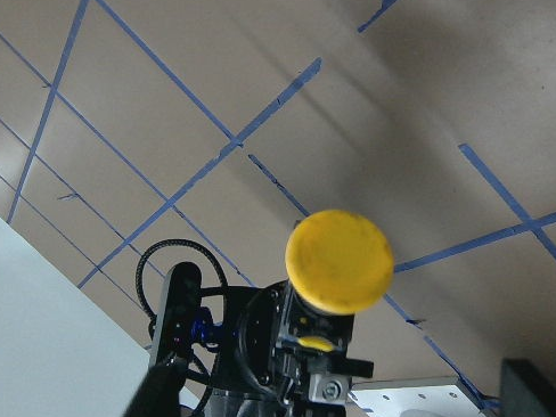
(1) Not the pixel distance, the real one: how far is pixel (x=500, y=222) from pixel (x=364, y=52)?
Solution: Just about 20.9 centimetres.
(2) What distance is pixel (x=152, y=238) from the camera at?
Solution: Close to 96.3 centimetres.
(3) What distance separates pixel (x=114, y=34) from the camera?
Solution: It's roughly 62.8 centimetres from the lens.
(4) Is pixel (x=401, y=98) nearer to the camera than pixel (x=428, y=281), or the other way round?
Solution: That would be pixel (x=401, y=98).
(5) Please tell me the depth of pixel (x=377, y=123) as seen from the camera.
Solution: Approximately 49.9 centimetres.
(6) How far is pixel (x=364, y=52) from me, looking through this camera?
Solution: It's about 45.4 centimetres away.
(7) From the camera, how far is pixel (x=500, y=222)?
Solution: Somewhere near 49.7 centimetres.
